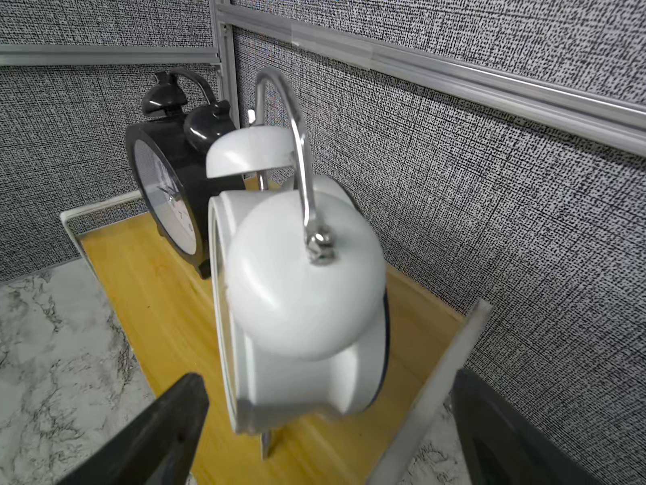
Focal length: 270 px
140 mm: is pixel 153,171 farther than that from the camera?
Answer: yes
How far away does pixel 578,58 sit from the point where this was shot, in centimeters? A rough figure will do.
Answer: ~26 cm
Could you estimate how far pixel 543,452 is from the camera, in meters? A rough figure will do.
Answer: ~0.06 m
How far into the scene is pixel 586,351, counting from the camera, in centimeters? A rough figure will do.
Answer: ~34 cm
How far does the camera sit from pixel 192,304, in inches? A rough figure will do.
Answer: ~8 in
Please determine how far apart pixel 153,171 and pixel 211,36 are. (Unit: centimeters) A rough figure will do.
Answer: ~64 cm
